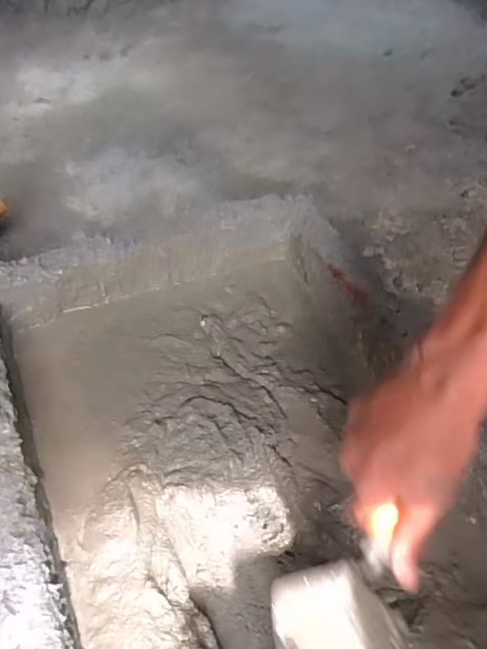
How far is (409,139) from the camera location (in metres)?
1.044

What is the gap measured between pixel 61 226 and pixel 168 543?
0.573 meters

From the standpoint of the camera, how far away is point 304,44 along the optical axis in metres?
1.330

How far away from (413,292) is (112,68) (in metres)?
0.877

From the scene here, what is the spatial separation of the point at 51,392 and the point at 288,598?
339 millimetres

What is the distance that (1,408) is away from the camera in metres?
0.465

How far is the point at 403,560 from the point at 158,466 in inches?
10.28

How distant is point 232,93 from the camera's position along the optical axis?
1.168 m

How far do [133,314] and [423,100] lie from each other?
0.793 m

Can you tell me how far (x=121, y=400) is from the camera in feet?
1.851

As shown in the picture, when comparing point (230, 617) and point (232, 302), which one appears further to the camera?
point (232, 302)

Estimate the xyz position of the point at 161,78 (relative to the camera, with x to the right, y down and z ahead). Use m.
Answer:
(-0.175, -0.493, 1.206)

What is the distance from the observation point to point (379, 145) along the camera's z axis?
103.3cm

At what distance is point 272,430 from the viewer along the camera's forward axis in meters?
0.543

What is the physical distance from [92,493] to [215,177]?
0.621 m

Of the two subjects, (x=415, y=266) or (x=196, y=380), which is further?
(x=415, y=266)

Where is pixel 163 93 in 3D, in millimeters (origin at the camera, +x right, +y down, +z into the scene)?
(-164, -446, 1157)

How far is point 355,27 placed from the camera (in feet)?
4.539

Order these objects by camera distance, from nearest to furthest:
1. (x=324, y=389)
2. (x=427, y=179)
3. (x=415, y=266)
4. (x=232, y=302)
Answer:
(x=324, y=389)
(x=232, y=302)
(x=415, y=266)
(x=427, y=179)

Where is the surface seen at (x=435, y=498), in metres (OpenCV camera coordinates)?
(0.119, 0.110, 0.326)

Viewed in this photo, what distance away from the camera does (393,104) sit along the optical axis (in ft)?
3.637

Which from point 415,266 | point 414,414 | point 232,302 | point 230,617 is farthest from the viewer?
point 415,266

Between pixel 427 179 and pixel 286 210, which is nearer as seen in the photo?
pixel 286 210
